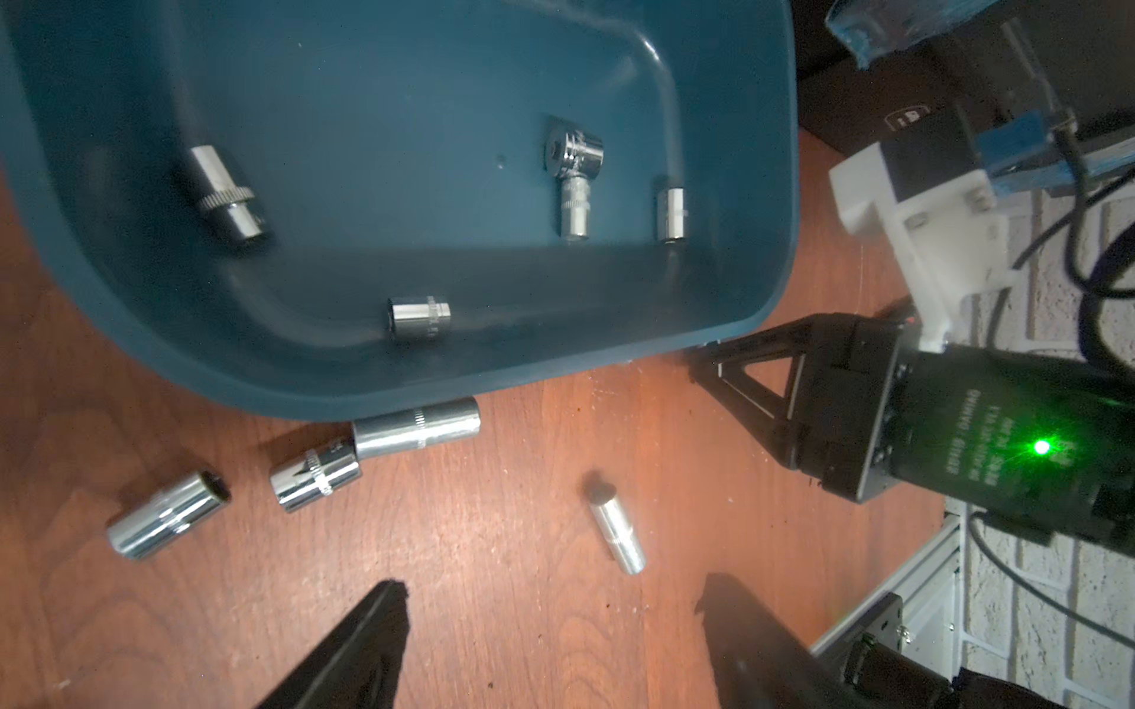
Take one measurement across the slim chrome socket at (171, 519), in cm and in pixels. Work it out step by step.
Actual size: about 1.3 cm
Endpoints: (155, 495), (181, 534)
Apparent size = sqrt((181 - 155)^2 + (534 - 495)^2) = 47 px
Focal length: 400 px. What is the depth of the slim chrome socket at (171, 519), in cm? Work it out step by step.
Depth = focal length * actual size / apparent size = 400 * 1.3 / 47 = 11.1 cm
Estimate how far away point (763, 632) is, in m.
0.072
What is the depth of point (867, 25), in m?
0.183
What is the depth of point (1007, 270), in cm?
15.1
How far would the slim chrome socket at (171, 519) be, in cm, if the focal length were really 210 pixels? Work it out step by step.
Depth = focal length * actual size / apparent size = 210 * 1.3 / 47 = 5.8 cm
